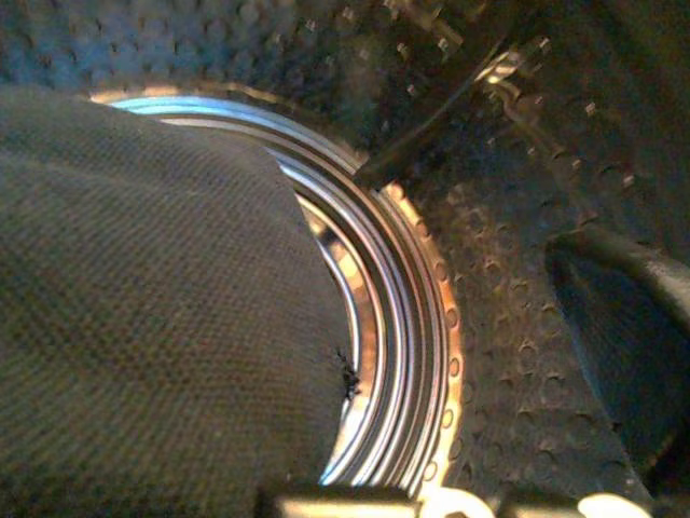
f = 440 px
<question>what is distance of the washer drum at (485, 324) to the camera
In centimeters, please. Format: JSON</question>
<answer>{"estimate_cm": 48.5}</answer>
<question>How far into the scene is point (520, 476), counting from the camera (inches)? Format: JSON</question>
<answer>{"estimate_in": 14.8}</answer>
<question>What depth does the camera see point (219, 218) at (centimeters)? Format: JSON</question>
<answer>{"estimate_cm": 7.7}</answer>
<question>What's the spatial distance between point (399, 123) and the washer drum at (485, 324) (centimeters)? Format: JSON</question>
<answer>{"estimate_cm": 24.8}</answer>
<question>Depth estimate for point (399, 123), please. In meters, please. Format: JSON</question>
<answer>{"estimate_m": 0.504}</answer>
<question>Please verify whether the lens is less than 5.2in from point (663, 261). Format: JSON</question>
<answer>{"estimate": true}</answer>
